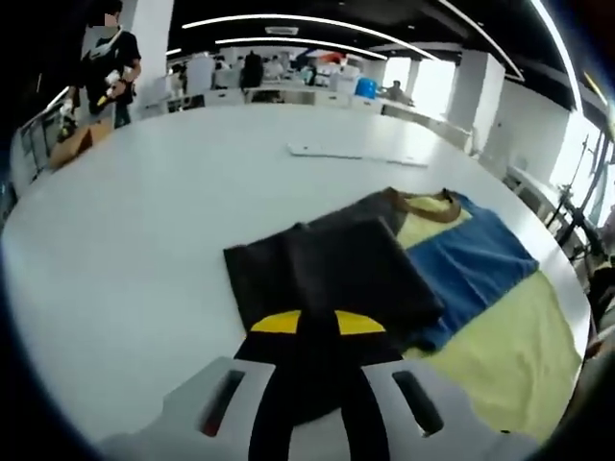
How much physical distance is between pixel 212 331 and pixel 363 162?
1.050 feet

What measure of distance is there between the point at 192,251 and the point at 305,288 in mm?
100

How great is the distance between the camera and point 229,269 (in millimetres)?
139

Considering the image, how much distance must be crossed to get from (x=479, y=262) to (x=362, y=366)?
0.653 ft

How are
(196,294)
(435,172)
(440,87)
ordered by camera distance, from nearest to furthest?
(196,294) < (435,172) < (440,87)

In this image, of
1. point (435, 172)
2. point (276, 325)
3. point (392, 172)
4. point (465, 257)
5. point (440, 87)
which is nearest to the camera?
point (276, 325)

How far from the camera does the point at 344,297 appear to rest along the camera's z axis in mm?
126

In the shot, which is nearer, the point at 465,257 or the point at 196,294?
the point at 196,294

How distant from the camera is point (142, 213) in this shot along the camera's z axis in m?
0.170

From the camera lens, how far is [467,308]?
130mm

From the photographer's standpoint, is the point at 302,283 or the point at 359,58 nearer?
the point at 302,283

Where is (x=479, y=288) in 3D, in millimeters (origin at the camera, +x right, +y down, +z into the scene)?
(162, 61, 146)

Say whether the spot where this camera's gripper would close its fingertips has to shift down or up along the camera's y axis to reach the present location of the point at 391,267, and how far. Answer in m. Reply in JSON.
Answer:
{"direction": "up", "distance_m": 0.021}

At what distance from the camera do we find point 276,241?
16.0 centimetres

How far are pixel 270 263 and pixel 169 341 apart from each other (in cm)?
9.4

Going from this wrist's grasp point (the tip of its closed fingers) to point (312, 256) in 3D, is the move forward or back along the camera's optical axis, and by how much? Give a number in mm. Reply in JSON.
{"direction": "forward", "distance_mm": 24}

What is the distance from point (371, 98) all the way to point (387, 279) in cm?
252.4

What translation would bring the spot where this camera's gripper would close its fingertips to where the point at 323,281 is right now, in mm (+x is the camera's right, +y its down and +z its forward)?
(7, -13, 9)

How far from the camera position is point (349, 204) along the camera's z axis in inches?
8.89

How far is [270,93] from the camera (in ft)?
12.573

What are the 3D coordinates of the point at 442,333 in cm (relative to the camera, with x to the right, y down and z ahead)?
(9.2, 7.8, 11.2)

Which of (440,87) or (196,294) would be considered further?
(440,87)

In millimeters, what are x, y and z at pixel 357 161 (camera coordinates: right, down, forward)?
(71, -110, 329)

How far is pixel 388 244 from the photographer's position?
155mm

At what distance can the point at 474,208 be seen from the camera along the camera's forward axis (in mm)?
262

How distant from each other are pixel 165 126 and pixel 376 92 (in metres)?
2.369

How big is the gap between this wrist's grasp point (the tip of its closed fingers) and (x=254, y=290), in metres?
0.040
